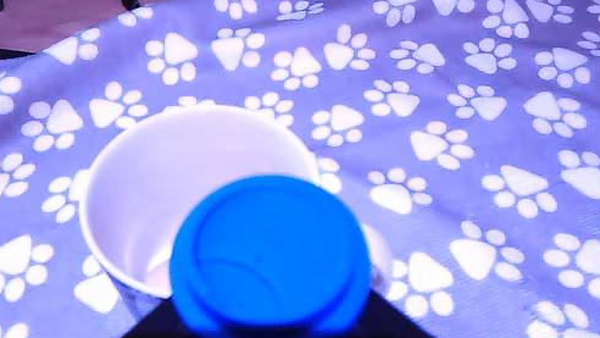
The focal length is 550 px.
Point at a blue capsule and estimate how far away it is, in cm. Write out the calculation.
Position in the image: (270, 271)
Edge pixels: (196, 205), (342, 332)
Size in the image = √((342 - 196)² + (332 - 205)²) = 194 px
True size ≈ 3.3 cm
Depth = focal length × true size / size in the image = 550 × 3.3 / 194 = 9.4 cm
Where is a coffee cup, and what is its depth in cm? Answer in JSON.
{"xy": [184, 192], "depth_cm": 23.2}
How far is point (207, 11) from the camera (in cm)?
35.1
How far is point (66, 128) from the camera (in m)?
0.312
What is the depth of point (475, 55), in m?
0.346
